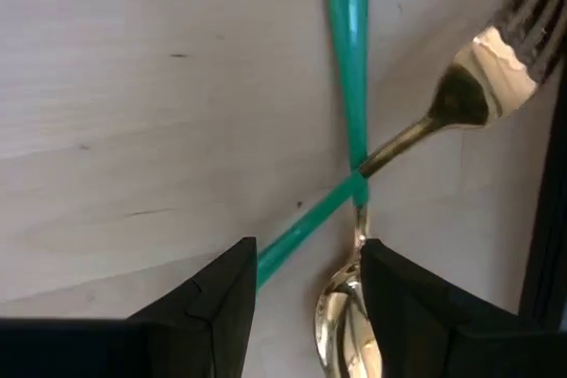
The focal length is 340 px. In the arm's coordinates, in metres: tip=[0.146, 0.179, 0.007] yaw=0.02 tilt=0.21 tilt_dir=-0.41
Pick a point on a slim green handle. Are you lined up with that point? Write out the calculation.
Slim green handle: at (278, 251)
Where the gripper would land: (297, 224)
Error right in the image ≈ -0.007 m
Error up in the image ≈ -0.011 m
Image right, in the arm's axes = (cos(yaw), sin(yaw)) = (cos(0.02), sin(0.02)) = (1.000, 0.020)
Image up, in the arm's axes = (-sin(yaw), cos(yaw)) = (-0.020, 1.000)
Move = error right × image right + error up × image up = -0.007 × (1.000, 0.020) + (-0.011) × (-0.020, 1.000) = (-0.007, -0.011) m
Goal = tip + move = (0.146, 0.179) + (-0.007, -0.011) = (0.139, 0.168) m
Length of the move = √((-0.007)² + (-0.011)²) = 0.013 m
Lined up (within 0.02 m)? 0.013 < 0.02, so yes
